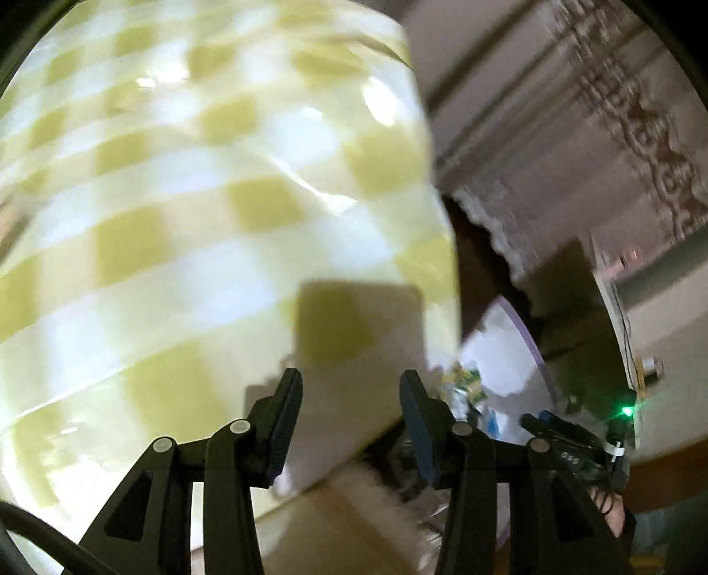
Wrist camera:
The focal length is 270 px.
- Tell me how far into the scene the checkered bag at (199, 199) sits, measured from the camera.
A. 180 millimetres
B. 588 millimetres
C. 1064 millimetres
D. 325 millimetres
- A
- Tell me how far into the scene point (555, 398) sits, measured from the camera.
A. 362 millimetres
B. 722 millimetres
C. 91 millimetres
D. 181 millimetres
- A
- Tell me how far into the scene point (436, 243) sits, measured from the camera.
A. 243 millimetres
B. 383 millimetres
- A
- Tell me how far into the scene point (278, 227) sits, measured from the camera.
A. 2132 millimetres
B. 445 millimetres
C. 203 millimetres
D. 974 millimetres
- C
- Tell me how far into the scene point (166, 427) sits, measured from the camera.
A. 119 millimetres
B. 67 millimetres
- A
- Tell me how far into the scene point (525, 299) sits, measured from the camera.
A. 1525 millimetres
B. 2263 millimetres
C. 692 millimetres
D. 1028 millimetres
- A
